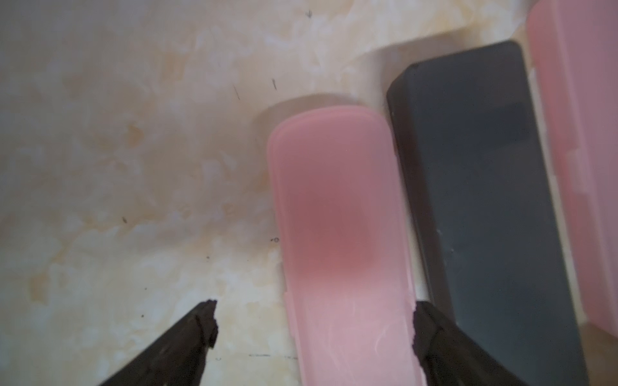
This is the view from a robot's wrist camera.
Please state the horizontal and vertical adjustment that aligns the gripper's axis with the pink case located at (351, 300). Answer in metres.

right by 0.026, down by 0.038

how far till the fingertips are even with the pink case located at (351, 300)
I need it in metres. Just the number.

0.036

